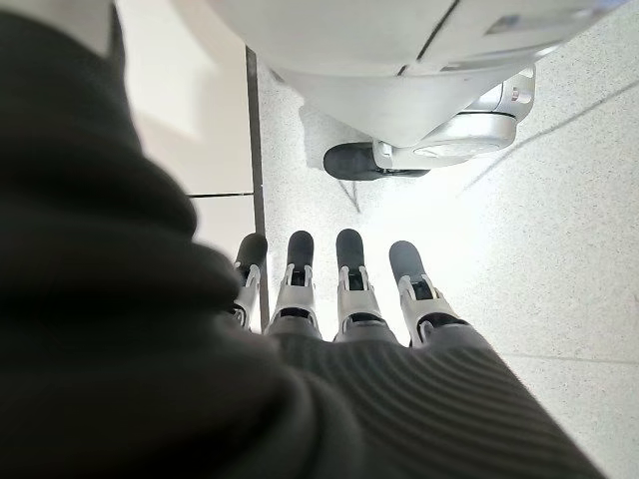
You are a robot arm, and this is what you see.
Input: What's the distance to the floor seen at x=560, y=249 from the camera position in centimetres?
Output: Looks like 47.9 cm.
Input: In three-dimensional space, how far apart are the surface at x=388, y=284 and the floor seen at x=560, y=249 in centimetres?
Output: approx 27.7 cm
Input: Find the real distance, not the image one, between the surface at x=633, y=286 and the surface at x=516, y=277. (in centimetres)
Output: I'd say 16.4 cm.
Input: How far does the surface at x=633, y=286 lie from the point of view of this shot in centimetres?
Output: It's about 45.2 cm away.
